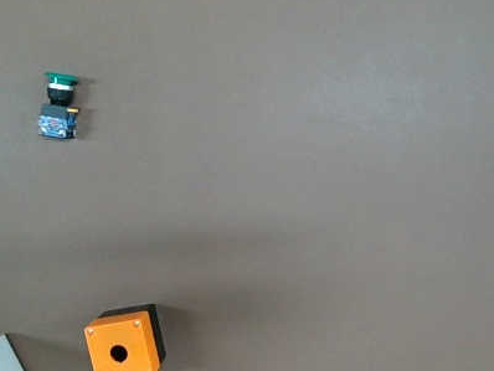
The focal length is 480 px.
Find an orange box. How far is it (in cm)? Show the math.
Pixel: (123, 339)
Endpoints: (89, 353), (161, 338)
Apparent size = √((161 − 89)² + (353 − 338)²) = 74 px
True size ≈ 8.8 cm
Depth = focal length × true size ÷ apparent size = 480 × 8.8 ÷ 74 = 57.1 cm
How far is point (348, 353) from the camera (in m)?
0.64
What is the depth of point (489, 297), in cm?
62.4
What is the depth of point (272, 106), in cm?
60.1
